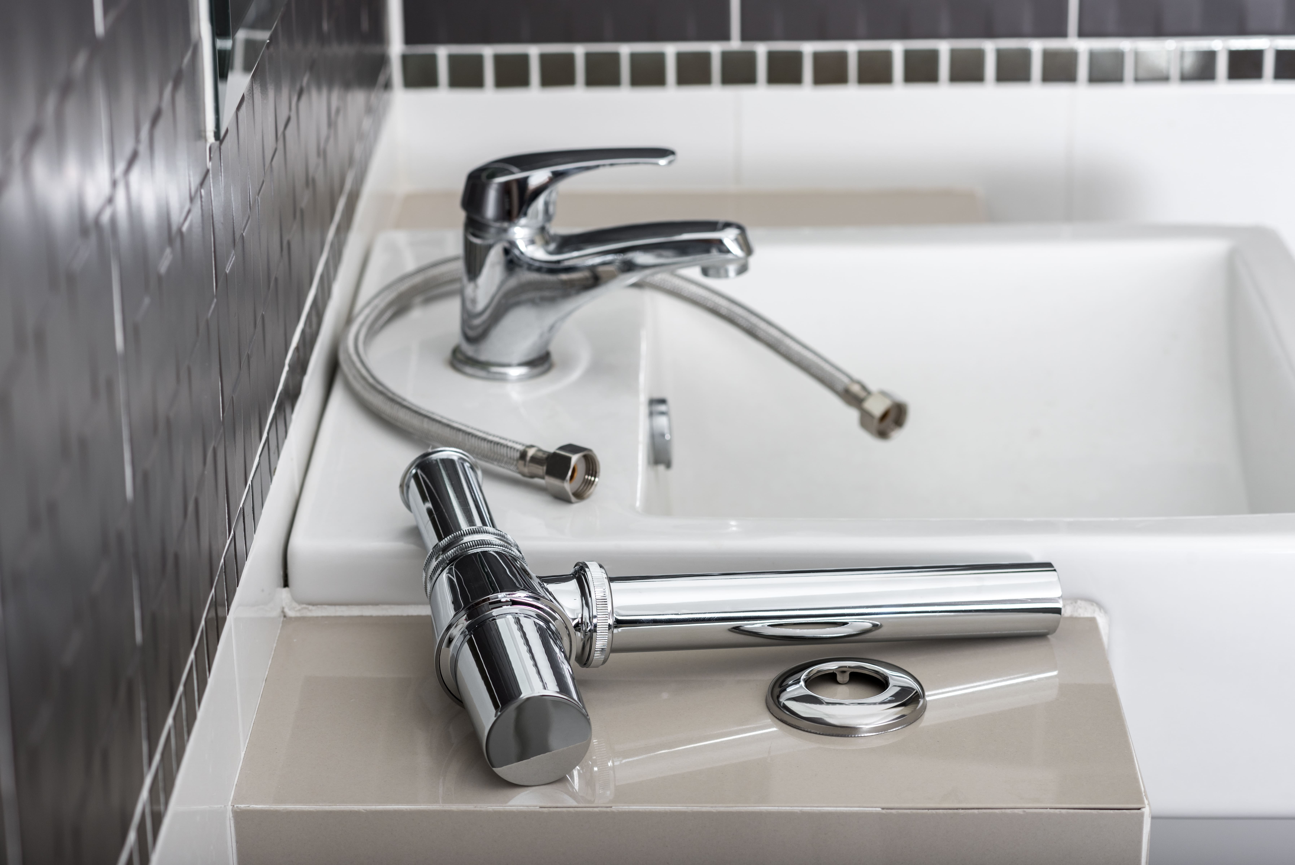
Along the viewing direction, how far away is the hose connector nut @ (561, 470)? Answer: Approximately 96.8 cm.
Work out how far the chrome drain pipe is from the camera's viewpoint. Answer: Approximately 86.5 cm.
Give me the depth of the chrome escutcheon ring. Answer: Approximately 85.3 cm.
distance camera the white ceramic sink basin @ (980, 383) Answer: Approximately 127.4 cm.
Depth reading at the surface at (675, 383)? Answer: Approximately 125.4 cm.
